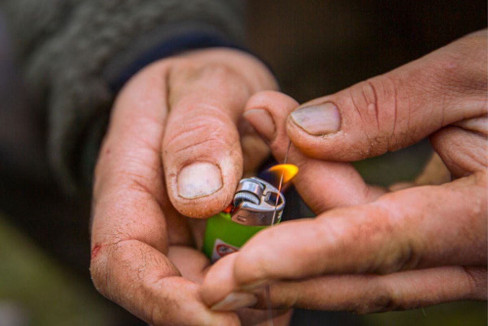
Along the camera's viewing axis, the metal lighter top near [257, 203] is 7.4 inches out.
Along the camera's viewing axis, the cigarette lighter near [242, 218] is 7.5 inches out.
